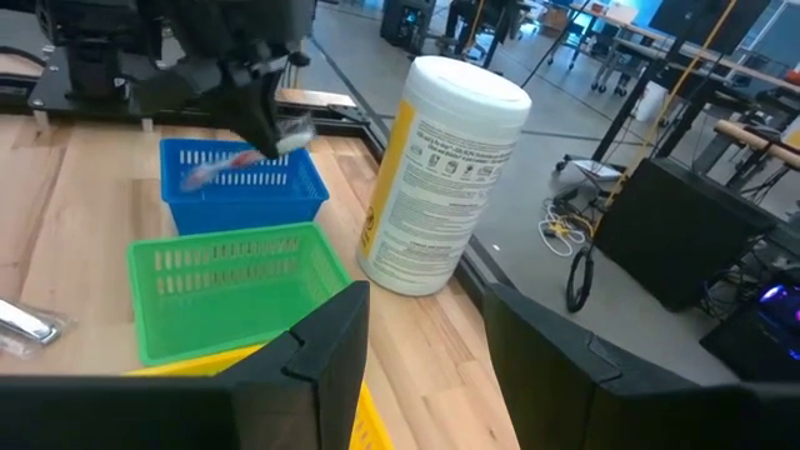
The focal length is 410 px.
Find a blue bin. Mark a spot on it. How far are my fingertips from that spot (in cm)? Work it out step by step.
Where the fingertips would meet: pixel (435, 295), depth ≈ 10.9 cm
Blue bin: pixel (244, 188), depth ≈ 48.0 cm
Forward = object depth − fingertip depth = 48.0 − 10.9 = 37.1 cm
Right of the fingertips ≈ -19.1 cm
Down from the fingertips ≈ -6.5 cm
Total distance = √(forward² + right² + down²) = √(37.1² + (-19.1)² + (-6.5)²) = 42.2 cm
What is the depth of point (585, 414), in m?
0.06
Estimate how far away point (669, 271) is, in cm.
201.3
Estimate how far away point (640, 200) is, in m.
2.10
